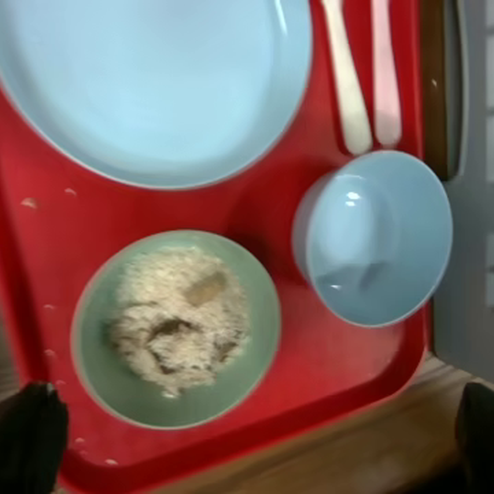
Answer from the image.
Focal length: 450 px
The gripper's remaining advance to be level with the pale green bowl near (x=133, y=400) is 0.126 meters.
Looking down the gripper's axis, the fingertips are behind the light blue plate near (x=155, y=84) by 0.215 meters.
For pointing at the light blue plate near (x=155, y=84), the required shift in the wrist image is up.
By my estimate, the thin white plastic fork near (x=350, y=100) is 0.316 meters from the camera.
The TCP, moving up or down in the tool frame to center on the thin white plastic fork near (x=350, y=100), needs to go 0.027 meters up.
The lateral correction needed for the thin white plastic fork near (x=350, y=100) is to the right.
